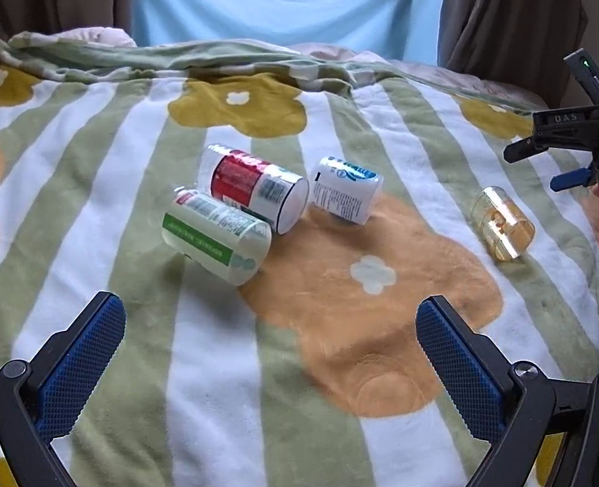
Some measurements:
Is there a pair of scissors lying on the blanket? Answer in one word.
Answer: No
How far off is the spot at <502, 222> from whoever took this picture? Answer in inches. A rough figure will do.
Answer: Approximately 14 inches.
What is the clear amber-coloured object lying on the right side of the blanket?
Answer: A small see-through container
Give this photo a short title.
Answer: Containers on a Floral Striped Blanket
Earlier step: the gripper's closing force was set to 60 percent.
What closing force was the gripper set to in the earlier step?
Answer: 60 percent
